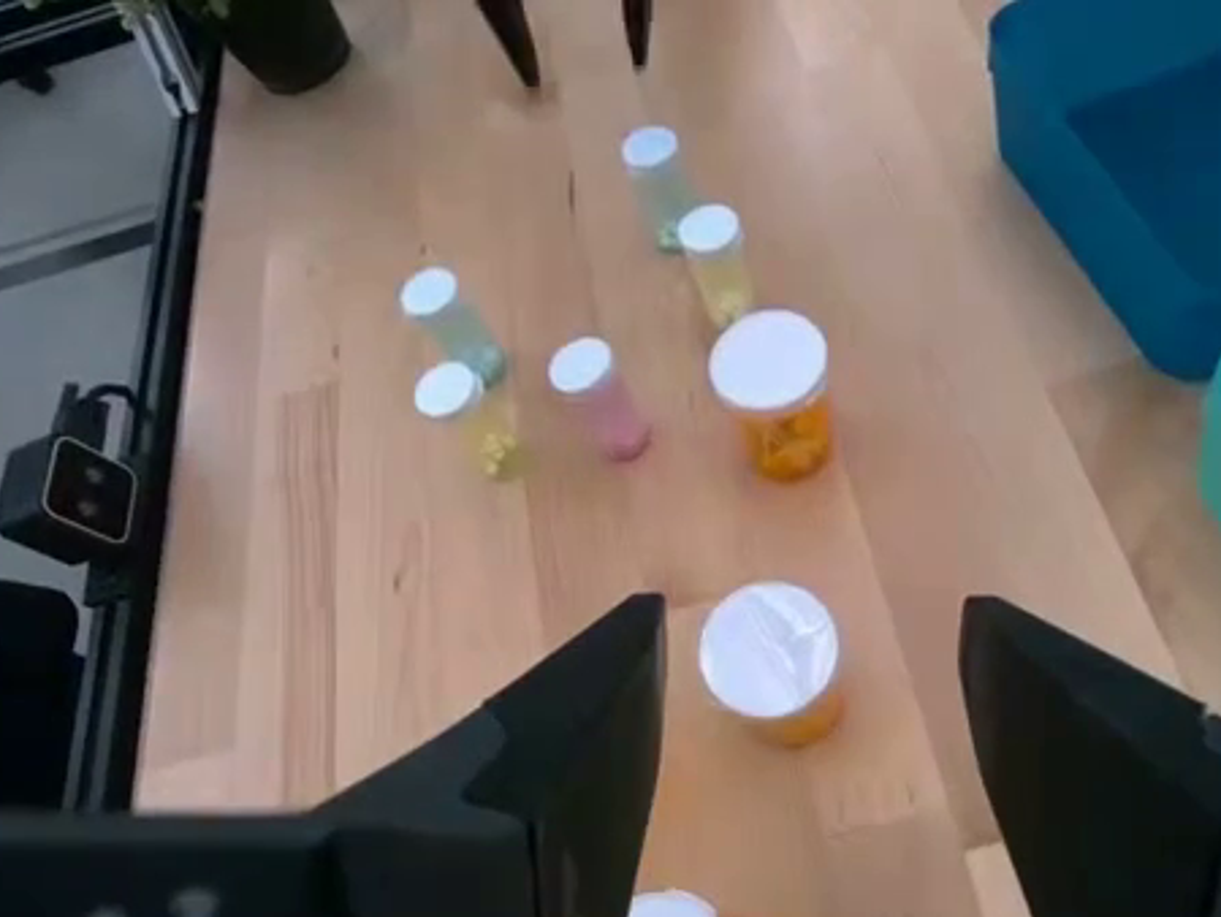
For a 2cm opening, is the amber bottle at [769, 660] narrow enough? nope
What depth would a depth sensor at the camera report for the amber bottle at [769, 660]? 28.3cm
